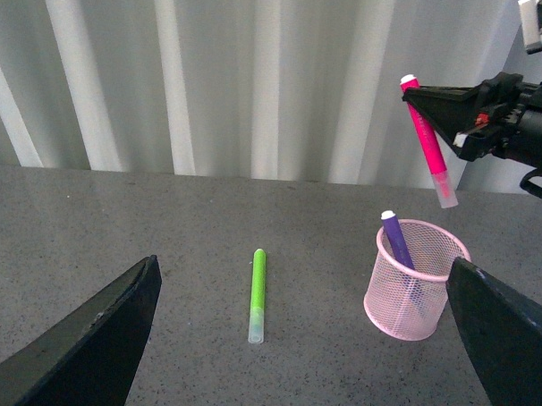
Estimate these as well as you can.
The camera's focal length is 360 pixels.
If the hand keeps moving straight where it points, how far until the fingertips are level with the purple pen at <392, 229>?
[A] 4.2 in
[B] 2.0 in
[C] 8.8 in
[C]
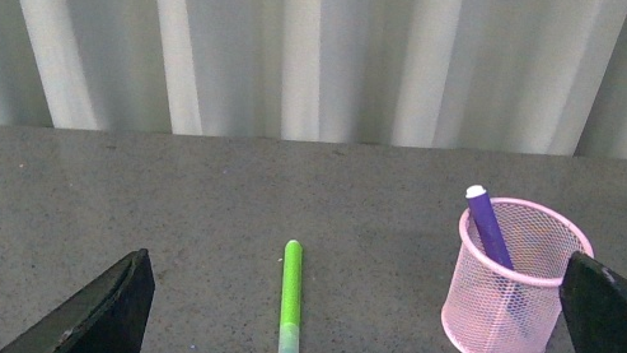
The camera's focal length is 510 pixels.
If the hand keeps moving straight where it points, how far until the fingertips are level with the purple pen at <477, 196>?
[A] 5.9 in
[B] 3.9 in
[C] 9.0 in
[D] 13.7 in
[C]
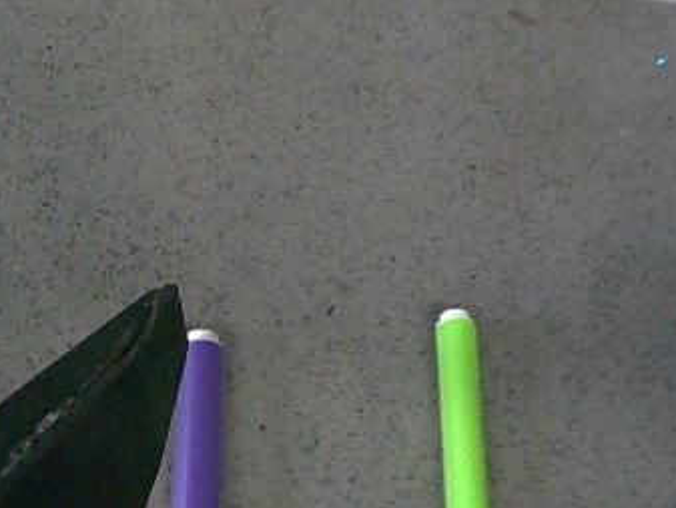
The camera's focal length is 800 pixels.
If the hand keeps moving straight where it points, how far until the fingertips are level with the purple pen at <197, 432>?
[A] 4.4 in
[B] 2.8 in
[A]
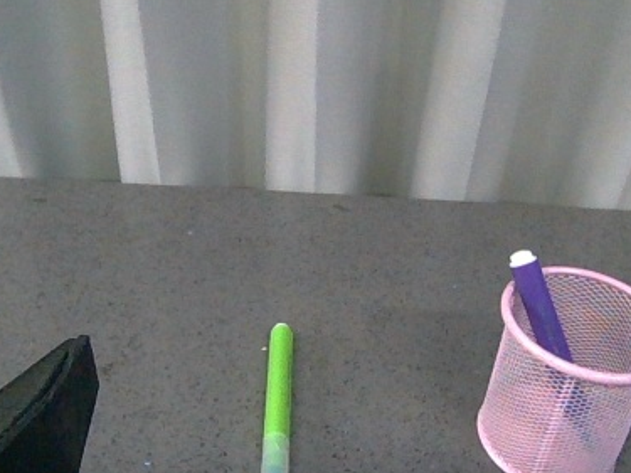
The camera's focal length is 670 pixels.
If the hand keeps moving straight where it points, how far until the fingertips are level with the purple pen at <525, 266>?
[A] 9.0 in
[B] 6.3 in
[A]
